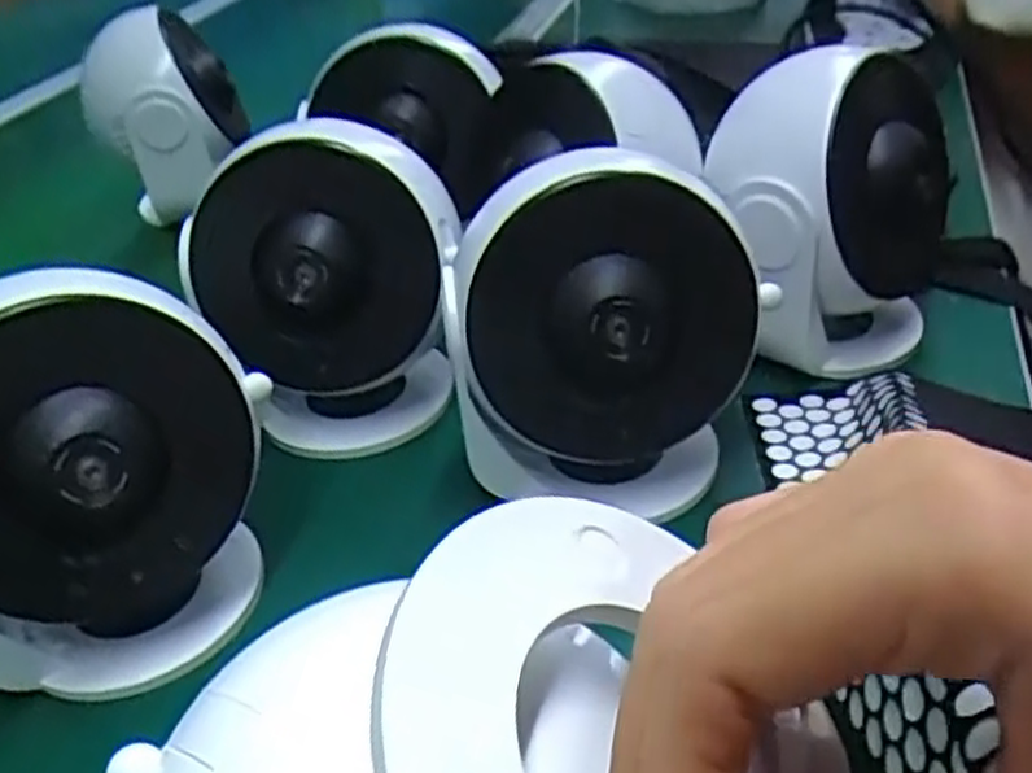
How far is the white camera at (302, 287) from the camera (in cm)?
38.9
